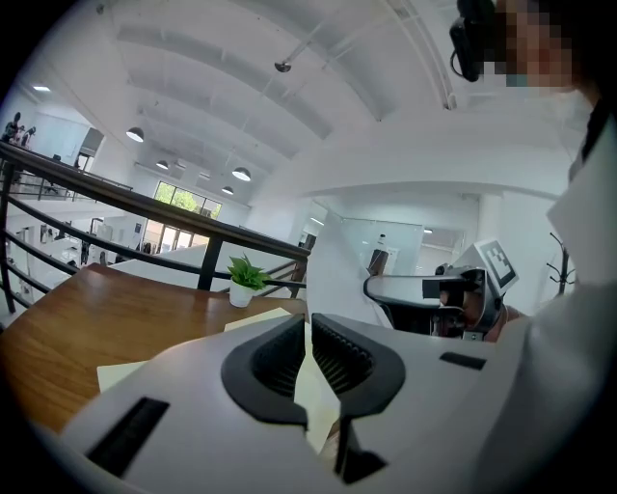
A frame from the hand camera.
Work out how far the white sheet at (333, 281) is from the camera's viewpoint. That's 14.4 centimeters.
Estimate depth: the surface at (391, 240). 340.5 centimeters or so.
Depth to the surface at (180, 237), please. Estimated at 419.5 centimeters.
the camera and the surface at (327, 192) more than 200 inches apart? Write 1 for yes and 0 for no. 0
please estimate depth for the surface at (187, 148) Close to 351.2 centimeters.
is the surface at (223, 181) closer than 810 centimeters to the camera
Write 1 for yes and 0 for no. 1
